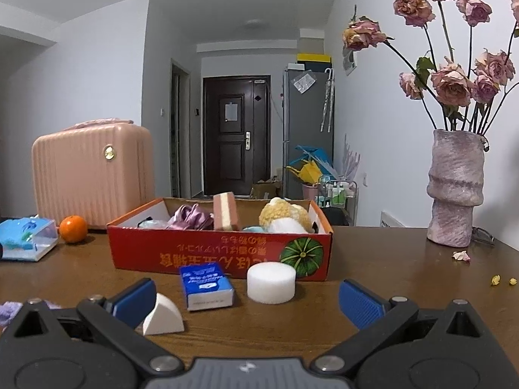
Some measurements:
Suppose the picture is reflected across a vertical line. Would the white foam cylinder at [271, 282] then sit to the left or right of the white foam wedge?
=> left
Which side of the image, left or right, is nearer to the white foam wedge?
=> left
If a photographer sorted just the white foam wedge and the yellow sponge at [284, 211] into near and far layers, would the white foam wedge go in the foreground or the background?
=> the foreground
